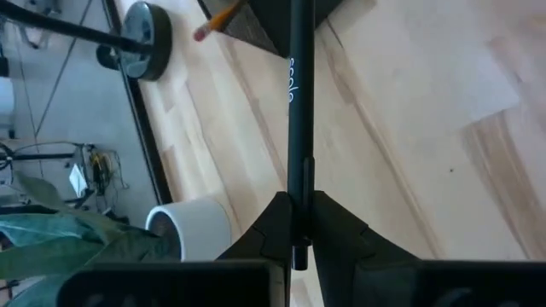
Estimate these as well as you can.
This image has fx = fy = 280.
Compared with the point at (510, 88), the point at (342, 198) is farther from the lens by 8.4 centimetres.
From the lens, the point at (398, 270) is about 4.5 centimetres away.
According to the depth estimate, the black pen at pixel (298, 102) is 10.1 centimetres from the camera.
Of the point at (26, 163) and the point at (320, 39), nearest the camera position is the point at (320, 39).
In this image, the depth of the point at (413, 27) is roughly 22.6 centimetres.
